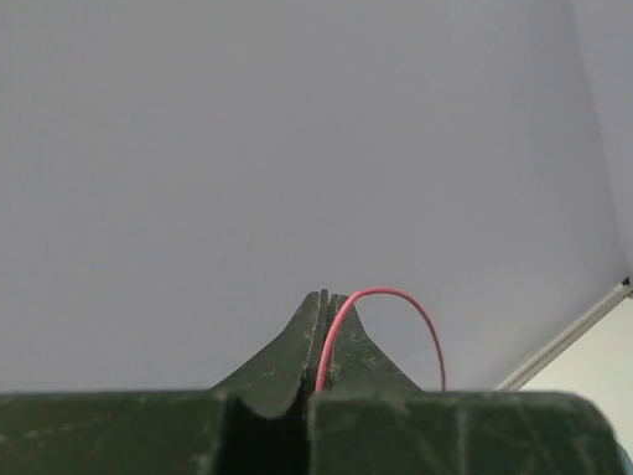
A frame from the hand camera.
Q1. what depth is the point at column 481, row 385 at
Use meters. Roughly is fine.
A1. Approx. 0.90 meters.

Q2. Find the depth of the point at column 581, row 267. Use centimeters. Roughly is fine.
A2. Approx. 95 centimeters.

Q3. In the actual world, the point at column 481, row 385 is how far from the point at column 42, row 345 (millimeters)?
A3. Approx. 730 millimeters.

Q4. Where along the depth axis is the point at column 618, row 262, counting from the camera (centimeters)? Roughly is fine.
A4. Approx. 100 centimeters.

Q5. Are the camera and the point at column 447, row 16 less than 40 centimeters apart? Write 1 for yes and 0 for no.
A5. 0

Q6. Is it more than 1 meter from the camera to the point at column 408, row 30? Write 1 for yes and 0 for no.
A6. 0

